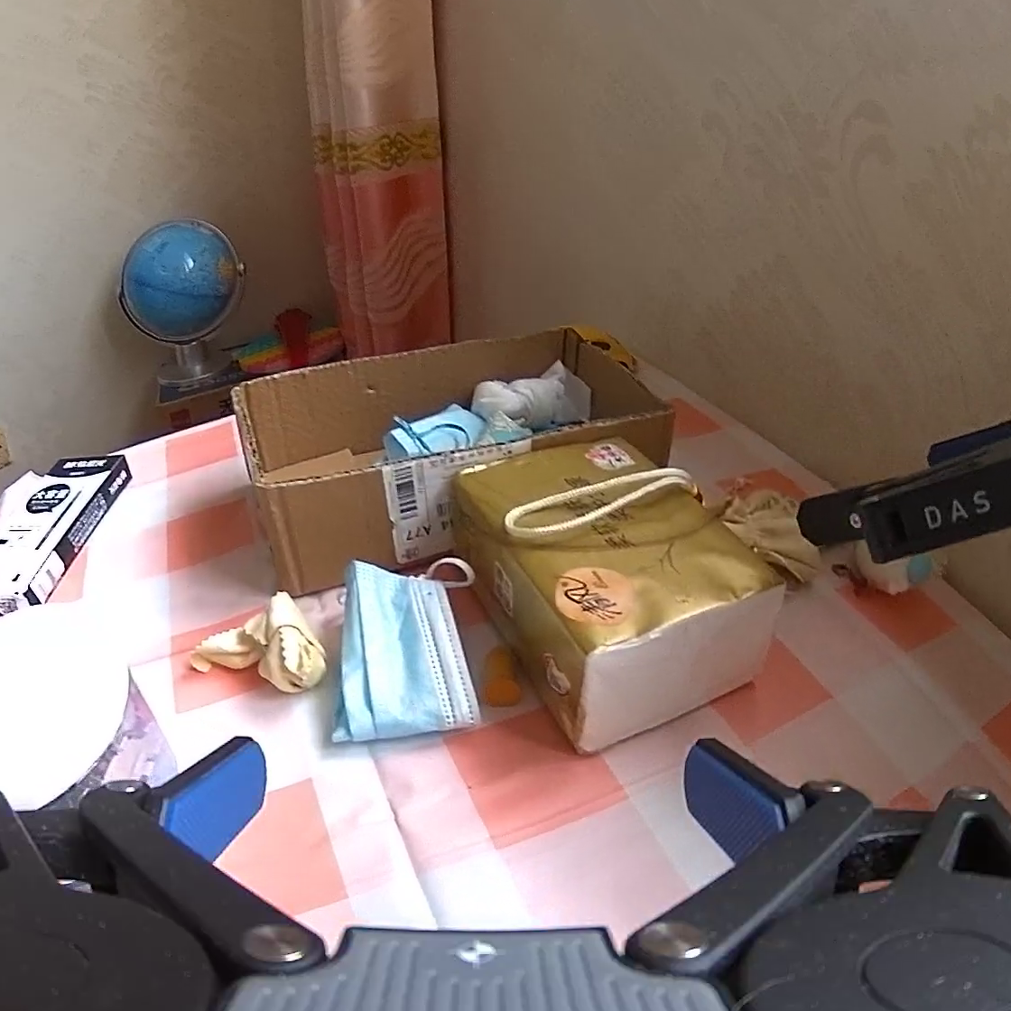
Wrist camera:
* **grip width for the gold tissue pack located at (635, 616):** 10.7 centimeters
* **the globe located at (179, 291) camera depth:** 93.3 centimeters
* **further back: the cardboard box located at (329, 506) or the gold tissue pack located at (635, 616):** the cardboard box
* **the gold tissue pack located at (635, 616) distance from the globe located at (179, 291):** 100.3 centimeters
